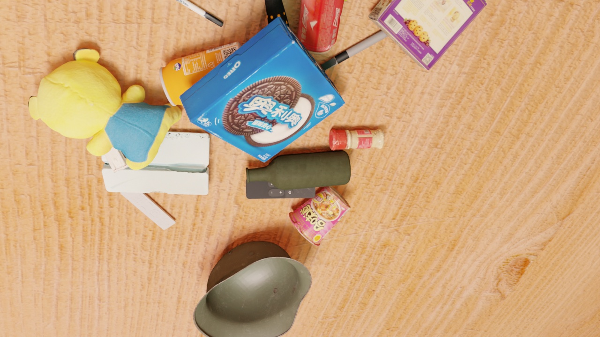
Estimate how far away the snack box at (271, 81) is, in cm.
71.9
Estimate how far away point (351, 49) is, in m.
0.761
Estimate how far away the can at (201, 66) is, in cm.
72.2
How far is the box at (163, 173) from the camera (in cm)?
82.2
